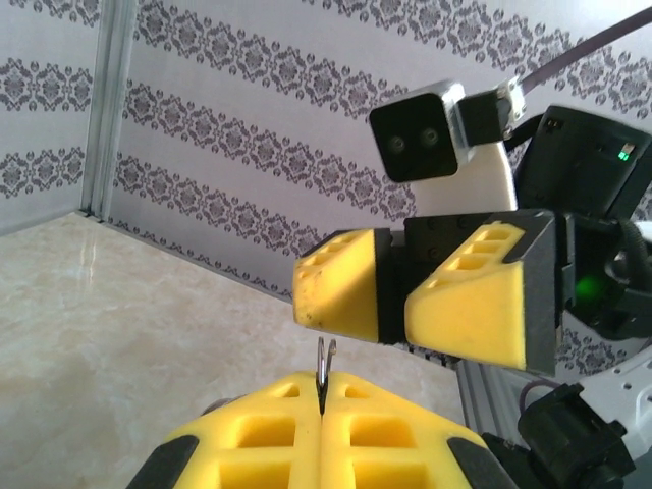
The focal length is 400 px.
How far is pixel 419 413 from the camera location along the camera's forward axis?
0.236 ft

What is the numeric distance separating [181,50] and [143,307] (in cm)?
42.8

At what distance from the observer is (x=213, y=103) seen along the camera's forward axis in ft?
2.231

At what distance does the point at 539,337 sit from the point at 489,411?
51.7cm

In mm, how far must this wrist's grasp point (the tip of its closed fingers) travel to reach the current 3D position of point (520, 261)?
75

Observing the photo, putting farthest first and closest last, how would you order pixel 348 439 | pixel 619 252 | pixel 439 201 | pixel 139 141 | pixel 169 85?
pixel 139 141
pixel 169 85
pixel 619 252
pixel 439 201
pixel 348 439

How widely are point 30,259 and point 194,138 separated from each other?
0.318m

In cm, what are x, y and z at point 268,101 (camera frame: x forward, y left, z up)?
(65.9, 8.4, 24.1)

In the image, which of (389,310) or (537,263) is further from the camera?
(389,310)

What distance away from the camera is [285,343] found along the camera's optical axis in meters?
0.567

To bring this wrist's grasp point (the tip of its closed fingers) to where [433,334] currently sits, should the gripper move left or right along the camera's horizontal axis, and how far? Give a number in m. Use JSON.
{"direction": "right", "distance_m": 0.035}

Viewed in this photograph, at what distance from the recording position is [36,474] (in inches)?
12.34

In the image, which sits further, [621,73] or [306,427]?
[621,73]

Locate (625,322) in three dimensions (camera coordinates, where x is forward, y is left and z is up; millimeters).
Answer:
(243, -187, -46)

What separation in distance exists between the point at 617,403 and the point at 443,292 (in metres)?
0.352

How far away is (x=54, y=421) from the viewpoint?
1.166ft

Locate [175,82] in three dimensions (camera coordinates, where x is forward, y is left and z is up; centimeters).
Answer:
(68.2, 24.6, 28.4)

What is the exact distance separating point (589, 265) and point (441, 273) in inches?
6.57

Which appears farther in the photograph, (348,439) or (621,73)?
(621,73)

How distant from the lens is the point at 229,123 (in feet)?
2.248

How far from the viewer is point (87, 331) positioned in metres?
0.464

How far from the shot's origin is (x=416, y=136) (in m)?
0.192

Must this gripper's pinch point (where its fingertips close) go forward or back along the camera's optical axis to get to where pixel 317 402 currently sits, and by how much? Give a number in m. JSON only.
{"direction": "back", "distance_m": 0.018}

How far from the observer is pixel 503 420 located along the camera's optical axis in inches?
22.26

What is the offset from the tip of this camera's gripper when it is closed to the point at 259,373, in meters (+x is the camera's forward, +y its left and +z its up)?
(0.403, 0.075, -0.121)

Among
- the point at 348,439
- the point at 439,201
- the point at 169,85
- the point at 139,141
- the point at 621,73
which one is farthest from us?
the point at 139,141

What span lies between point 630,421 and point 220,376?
406mm
